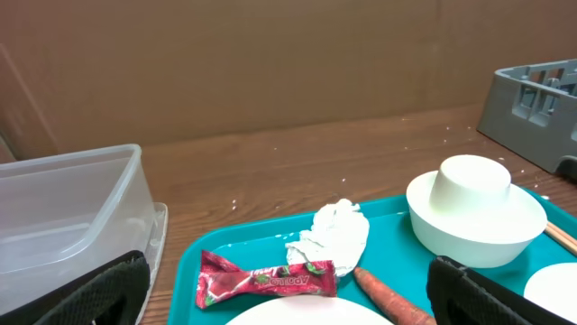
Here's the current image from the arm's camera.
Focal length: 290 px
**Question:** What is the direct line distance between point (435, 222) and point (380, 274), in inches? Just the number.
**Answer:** 2.8

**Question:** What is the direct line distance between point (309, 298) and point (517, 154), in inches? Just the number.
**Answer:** 15.7

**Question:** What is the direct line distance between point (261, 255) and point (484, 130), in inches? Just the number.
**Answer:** 17.1

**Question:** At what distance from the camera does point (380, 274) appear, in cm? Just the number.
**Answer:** 27.8

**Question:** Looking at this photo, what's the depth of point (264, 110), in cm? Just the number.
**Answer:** 60.5

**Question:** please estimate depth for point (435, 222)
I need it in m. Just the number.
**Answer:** 0.280

